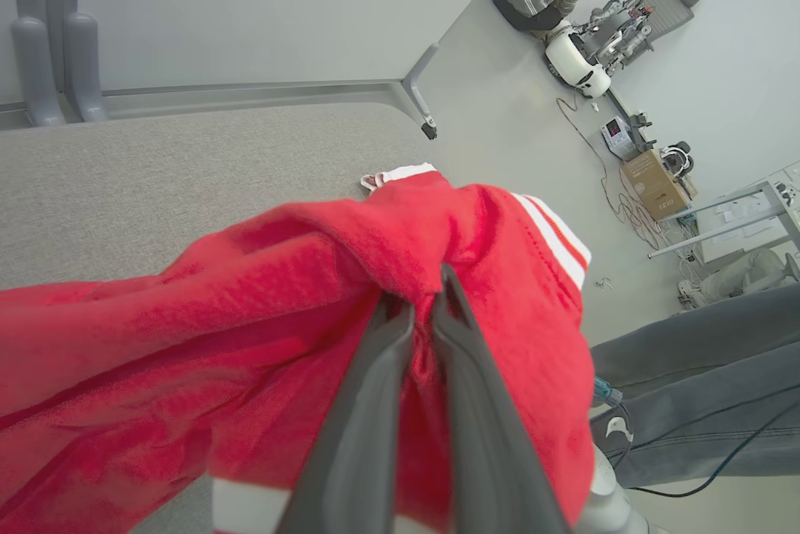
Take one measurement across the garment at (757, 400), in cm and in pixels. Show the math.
True size ≈ 29.9 cm
Opposite edges: (737, 298), (773, 474)
Apparent size = sqrt((773 - 737)^2 + (474 - 298)^2) = 180 px
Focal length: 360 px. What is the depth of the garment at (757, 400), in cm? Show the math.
Depth = focal length * true size / apparent size = 360 * 29.9 / 180 = 59.8 cm
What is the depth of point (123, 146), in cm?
32.3
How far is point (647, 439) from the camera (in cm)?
63.8
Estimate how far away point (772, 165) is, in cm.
251.5
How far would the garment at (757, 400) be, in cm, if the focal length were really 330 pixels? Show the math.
Depth = focal length * true size / apparent size = 330 * 29.9 / 180 = 54.8 cm
